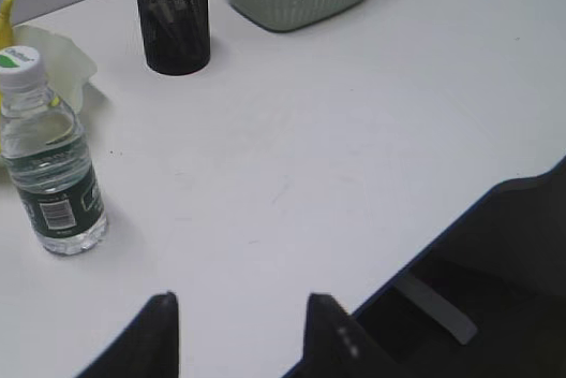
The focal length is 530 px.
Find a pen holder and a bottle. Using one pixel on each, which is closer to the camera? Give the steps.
Pen holder: pixel (175, 16), depth ≈ 56.7 cm
Bottle: pixel (46, 155), depth ≈ 36.2 cm
Comparison: 36.2 < 56.7
Closer: bottle
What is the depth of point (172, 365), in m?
0.108
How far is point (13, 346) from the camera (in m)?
0.382
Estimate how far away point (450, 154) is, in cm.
51.6
